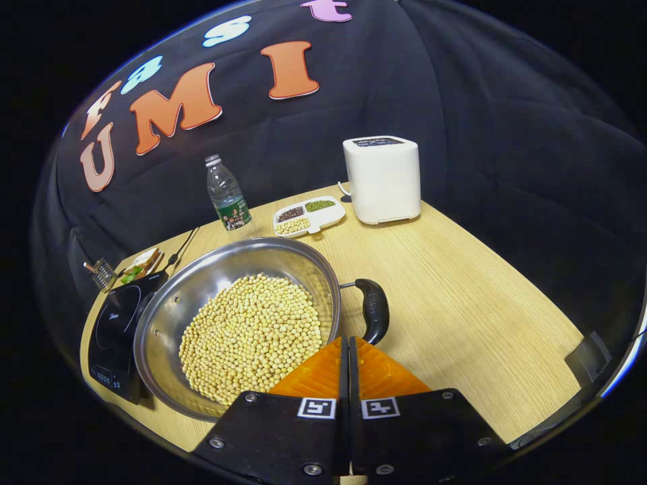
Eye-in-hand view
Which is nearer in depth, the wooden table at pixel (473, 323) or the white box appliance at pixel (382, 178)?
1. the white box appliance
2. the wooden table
2
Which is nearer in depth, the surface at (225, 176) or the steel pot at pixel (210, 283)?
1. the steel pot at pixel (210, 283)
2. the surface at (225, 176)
1
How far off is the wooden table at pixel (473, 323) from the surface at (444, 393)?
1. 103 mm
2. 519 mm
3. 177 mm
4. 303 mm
3
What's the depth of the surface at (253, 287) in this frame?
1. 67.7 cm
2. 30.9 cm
2
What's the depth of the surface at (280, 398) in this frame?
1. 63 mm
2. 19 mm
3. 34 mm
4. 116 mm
1
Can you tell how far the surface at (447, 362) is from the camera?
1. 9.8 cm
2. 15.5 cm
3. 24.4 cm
2
